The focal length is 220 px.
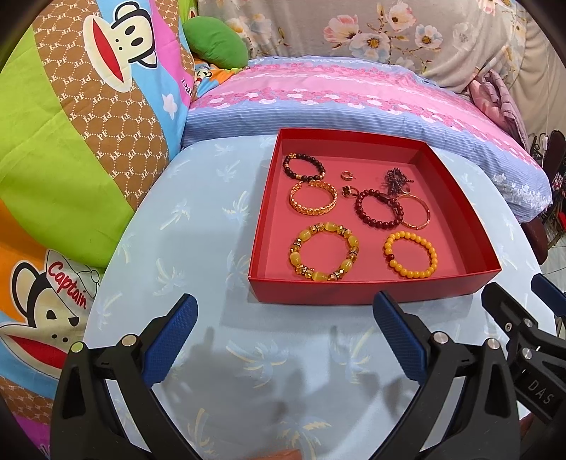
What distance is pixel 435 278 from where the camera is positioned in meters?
0.140

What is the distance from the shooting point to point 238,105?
1.372ft

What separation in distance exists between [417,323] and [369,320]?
0.112 meters

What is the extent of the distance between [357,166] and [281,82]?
0.424m

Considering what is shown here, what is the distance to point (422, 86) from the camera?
2.259 ft

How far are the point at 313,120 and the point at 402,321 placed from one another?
42.3cm

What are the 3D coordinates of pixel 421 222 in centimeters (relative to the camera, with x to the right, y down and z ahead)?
(17.5, -0.9, 23.6)

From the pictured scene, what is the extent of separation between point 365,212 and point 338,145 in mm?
131

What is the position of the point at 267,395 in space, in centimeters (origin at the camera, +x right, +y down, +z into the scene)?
(-1.3, 13.1, 13.6)

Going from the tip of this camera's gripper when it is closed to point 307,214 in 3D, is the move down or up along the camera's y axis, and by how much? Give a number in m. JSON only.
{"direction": "up", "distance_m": 0.053}

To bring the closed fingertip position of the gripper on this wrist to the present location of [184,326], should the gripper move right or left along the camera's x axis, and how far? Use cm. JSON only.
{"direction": "left", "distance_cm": 4.5}

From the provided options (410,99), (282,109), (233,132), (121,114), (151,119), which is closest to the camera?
(121,114)

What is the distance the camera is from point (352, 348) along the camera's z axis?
0.157 metres

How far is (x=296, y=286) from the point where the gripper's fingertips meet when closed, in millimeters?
27

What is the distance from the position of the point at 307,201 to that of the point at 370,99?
1.319ft

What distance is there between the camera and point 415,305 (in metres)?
0.173

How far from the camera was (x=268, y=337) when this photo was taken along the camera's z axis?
168 millimetres

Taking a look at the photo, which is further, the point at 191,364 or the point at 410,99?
the point at 410,99

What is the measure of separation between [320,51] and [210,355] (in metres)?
1.268

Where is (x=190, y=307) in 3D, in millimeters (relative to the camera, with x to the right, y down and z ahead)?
(-44, 37, 93)

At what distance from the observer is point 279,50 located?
0.853 m

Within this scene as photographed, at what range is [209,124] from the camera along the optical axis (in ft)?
1.390

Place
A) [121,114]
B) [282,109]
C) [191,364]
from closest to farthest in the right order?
[191,364], [121,114], [282,109]

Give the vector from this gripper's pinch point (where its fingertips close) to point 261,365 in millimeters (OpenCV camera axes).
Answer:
(-17, 76, 22)

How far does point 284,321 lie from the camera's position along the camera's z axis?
17.7 cm

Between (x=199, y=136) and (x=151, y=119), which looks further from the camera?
(x=199, y=136)

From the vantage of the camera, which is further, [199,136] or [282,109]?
[199,136]
